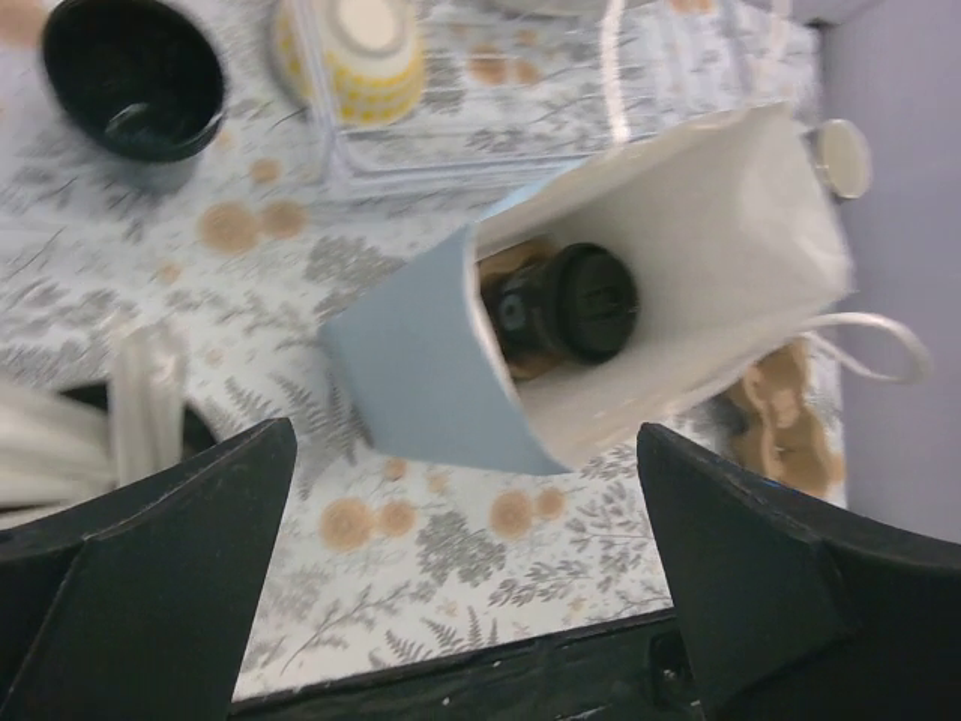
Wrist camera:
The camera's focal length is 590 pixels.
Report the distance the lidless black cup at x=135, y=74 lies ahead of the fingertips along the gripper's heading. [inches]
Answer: Around 11.4 inches forward.
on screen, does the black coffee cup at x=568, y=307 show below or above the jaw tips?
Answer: The black coffee cup at x=568, y=307 appears above the jaw tips in the image.
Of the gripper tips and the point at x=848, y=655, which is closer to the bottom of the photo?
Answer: The point at x=848, y=655 is nearer the bottom of the photo than the gripper tips.
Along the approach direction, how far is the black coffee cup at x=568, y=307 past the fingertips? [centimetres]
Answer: About 21.1 centimetres.
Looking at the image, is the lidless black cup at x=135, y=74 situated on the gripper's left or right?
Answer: Easy: left.
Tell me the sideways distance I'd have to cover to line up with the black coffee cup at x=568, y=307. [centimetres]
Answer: 6.9 centimetres to the right, more or less.
